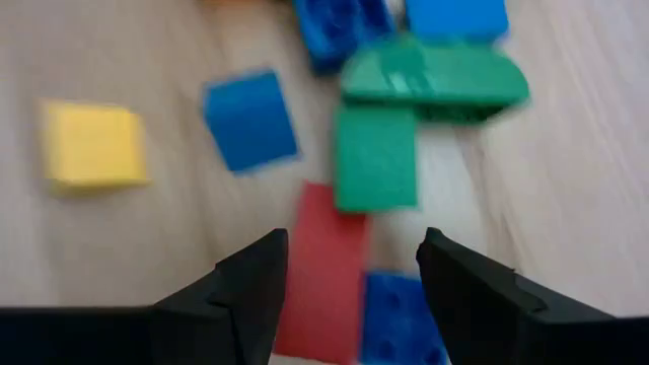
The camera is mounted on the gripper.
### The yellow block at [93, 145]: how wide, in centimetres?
It's about 4.4 centimetres across.

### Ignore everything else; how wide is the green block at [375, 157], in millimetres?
About 29 millimetres.

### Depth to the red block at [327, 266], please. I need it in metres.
The red block at [327, 266] sits about 0.112 metres away.

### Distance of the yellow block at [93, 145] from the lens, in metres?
0.126 metres or so.

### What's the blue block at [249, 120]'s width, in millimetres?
It's about 31 millimetres across.

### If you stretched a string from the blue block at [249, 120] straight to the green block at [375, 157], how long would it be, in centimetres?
My estimate is 5.0 centimetres.

